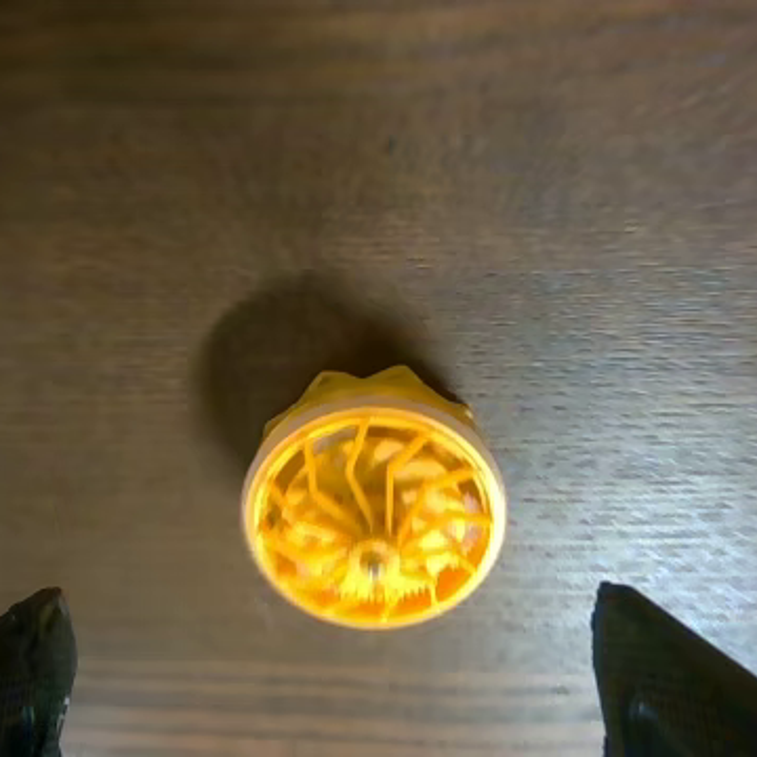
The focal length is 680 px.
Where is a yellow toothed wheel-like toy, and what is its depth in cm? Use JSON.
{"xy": [375, 484], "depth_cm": 13.1}
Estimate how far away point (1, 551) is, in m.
0.17
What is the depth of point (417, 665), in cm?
17.8
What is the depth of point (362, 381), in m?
0.14
